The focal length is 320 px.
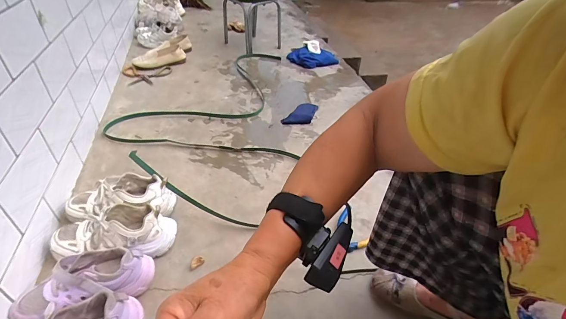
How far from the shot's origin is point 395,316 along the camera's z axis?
1.889ft

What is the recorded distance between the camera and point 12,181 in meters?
0.561

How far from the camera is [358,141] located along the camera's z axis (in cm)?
34.9

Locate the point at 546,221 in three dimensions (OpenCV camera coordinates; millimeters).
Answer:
(187, 44, 224)

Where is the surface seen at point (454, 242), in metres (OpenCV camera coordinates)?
(0.202, 0.098, 0.372)

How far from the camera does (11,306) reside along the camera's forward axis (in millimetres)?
516

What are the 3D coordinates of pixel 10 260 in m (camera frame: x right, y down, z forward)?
(-0.462, 0.171, 0.535)

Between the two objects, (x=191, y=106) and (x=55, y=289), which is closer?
(x=55, y=289)

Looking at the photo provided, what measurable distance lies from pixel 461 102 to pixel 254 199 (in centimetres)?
61.6

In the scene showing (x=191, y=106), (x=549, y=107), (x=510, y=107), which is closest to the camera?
(x=549, y=107)

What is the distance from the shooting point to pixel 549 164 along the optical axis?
207 mm

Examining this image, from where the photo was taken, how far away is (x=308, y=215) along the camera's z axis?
0.297 m

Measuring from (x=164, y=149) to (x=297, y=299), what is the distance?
577 mm

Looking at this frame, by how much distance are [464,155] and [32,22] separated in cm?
85.8

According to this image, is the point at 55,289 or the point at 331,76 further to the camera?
the point at 331,76

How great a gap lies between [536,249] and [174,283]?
578 millimetres

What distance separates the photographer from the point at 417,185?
378 millimetres

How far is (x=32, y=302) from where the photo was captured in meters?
0.522

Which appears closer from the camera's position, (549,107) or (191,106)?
(549,107)

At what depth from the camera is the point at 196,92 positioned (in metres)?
1.218

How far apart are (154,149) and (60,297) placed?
1.567ft

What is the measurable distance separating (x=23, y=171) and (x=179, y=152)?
377 mm

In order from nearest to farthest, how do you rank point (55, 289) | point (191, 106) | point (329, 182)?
1. point (329, 182)
2. point (55, 289)
3. point (191, 106)
